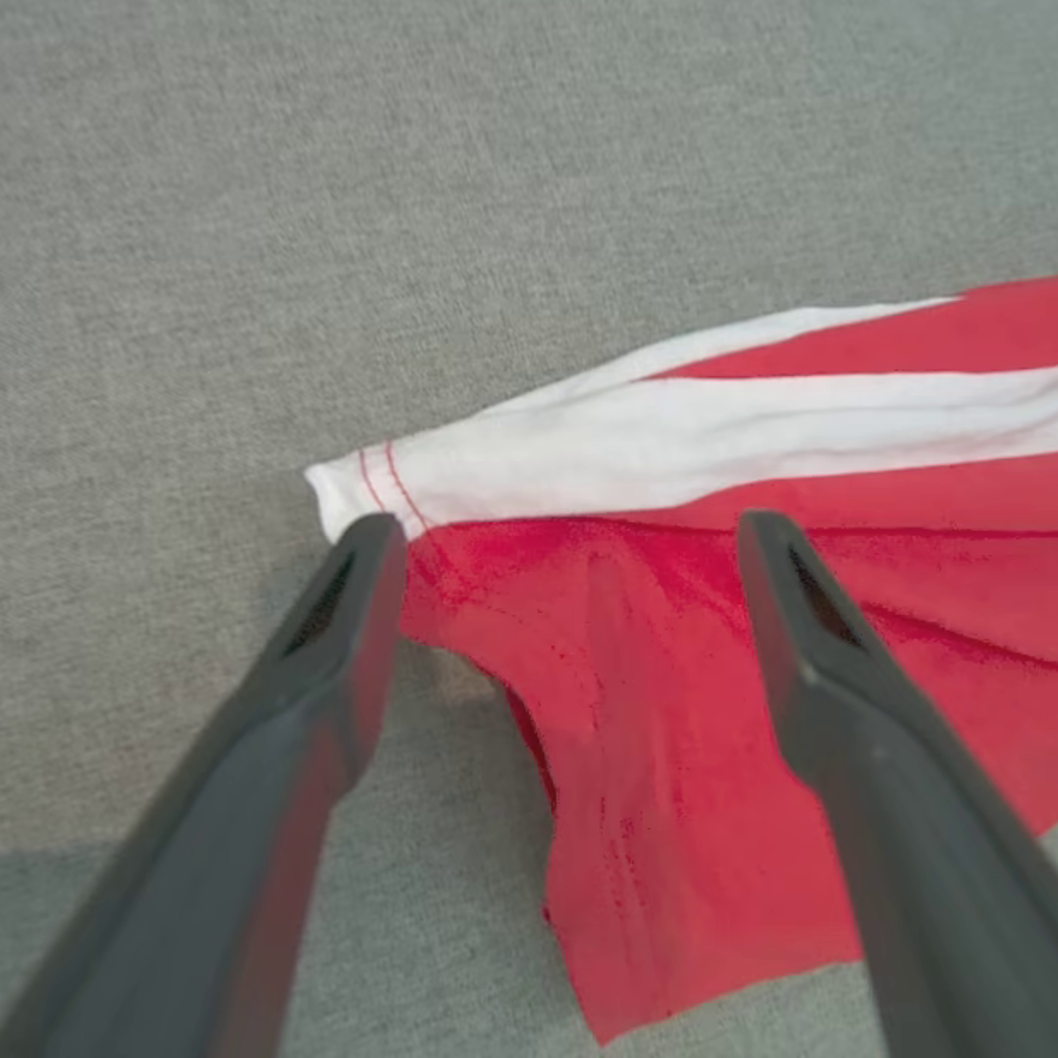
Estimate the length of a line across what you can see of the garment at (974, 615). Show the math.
Physical span ~ 14.5 cm
Edge pixels: (865, 308), (1050, 827)
Span in the image = sqrt((1050 - 865)**2 + (827 - 308)**2) = 551 px
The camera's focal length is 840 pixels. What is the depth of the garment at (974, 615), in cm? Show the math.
Distance from the camera = focal length * physical span / span in the image = 840 * 14.5 / 551 = 22.1 cm
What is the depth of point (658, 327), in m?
0.214
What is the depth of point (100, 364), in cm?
17.6
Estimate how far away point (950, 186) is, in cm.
25.0
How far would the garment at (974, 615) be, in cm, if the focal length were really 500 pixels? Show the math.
Distance from the camera = focal length * physical span / span in the image = 500 * 14.5 / 551 = 13.2 cm
